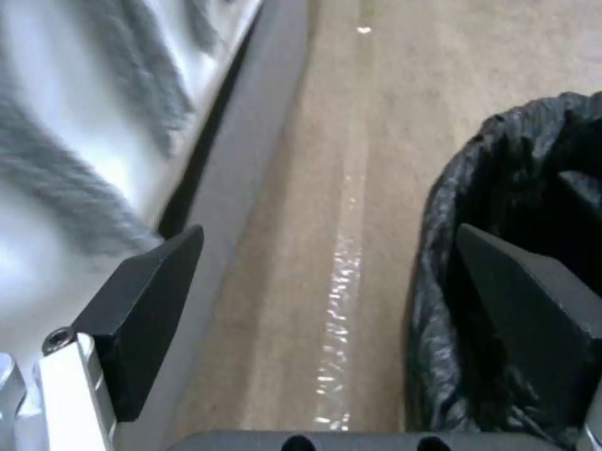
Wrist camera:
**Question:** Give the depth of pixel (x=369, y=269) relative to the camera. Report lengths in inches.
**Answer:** Around 19.1 in.

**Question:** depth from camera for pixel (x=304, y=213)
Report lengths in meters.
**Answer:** Around 0.551 m.

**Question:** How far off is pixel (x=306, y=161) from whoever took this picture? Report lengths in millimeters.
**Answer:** Around 607 mm.

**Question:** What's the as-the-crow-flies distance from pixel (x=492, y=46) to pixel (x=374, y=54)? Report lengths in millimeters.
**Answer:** Around 272 mm.

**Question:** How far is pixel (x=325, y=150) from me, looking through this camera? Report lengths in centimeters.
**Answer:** Around 61.6 cm.

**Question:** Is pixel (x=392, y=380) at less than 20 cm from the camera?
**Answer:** No.

